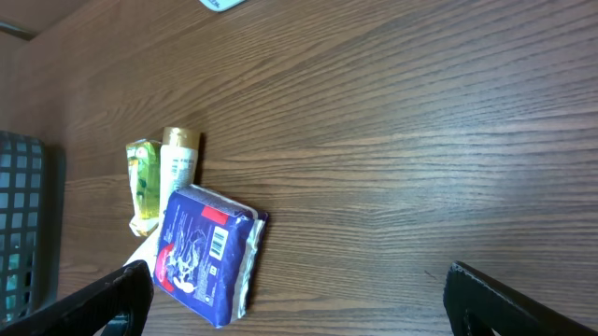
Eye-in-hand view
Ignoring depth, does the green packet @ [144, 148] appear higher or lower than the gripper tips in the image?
Higher.
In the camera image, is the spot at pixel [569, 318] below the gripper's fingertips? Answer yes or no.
Yes.
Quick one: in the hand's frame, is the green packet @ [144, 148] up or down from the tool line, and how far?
Down 8.2 centimeters.
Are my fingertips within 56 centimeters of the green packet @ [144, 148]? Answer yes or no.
Yes.
